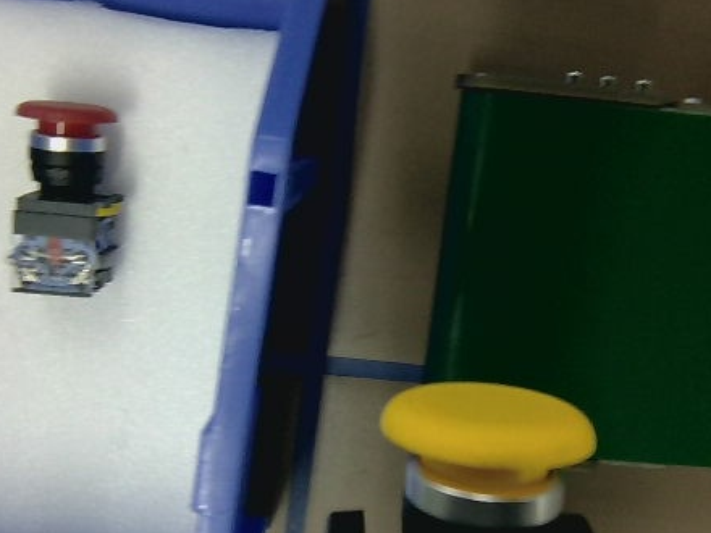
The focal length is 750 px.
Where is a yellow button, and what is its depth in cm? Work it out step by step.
Location: (472, 425)
Opposite edges: (382, 418), (595, 443)
Apparent size = √((595 − 382)² + (443 − 418)²) = 214 px
Actual size ≈ 4.6 cm
Depth = focal length × actual size / apparent size = 750 × 4.6 / 214 = 16.1 cm
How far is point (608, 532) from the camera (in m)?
0.409
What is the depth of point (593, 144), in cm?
29.4
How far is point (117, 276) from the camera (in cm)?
34.9
